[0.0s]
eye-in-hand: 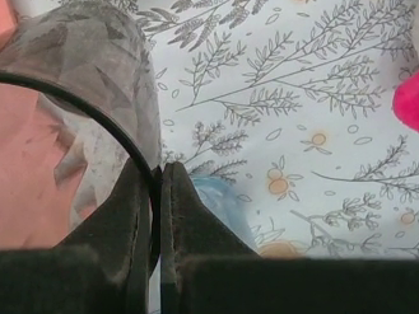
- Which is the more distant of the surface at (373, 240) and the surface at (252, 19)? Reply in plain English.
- Out of the surface at (373, 240) and the surface at (252, 19), the one further from the camera is the surface at (373, 240).
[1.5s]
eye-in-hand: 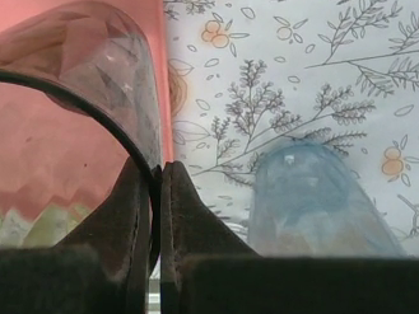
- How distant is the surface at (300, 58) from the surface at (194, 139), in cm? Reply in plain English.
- A straight line from the surface at (194, 139) to the surface at (300, 58) would be 8.3 centimeters long.
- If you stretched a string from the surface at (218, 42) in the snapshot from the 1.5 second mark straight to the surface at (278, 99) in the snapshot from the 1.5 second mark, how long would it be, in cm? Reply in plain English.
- The estimated distance from the surface at (278, 99) in the snapshot from the 1.5 second mark to the surface at (218, 42) in the snapshot from the 1.5 second mark is 5.1 centimeters.
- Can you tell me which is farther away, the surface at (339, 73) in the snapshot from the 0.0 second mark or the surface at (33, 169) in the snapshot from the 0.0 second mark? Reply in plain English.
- Of the surface at (339, 73) in the snapshot from the 0.0 second mark and the surface at (33, 169) in the snapshot from the 0.0 second mark, the more distant from the viewpoint is the surface at (339, 73) in the snapshot from the 0.0 second mark.
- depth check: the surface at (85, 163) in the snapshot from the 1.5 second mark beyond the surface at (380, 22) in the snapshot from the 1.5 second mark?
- No
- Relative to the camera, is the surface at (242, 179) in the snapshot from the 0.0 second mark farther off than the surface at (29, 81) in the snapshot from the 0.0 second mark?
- Yes
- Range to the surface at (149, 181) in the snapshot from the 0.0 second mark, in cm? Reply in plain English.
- The camera is separated from the surface at (149, 181) in the snapshot from the 0.0 second mark by 12.3 centimeters.
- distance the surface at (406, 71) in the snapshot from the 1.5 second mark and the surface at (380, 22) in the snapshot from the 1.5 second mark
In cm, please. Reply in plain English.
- Straight-line distance, the surface at (406, 71) in the snapshot from the 1.5 second mark to the surface at (380, 22) in the snapshot from the 1.5 second mark: 3.5 centimeters.
